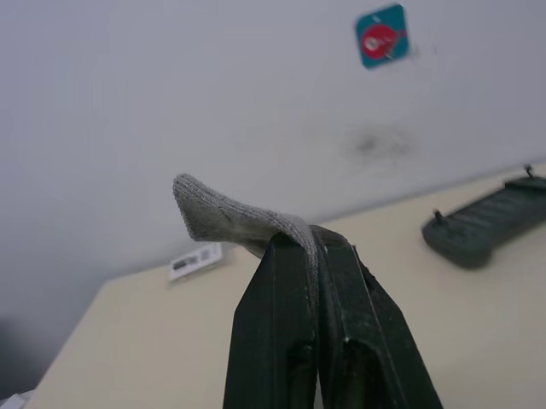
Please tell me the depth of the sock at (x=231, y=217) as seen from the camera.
8.9 centimeters
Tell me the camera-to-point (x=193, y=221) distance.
9.7 centimeters
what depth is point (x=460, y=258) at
41.7 centimeters
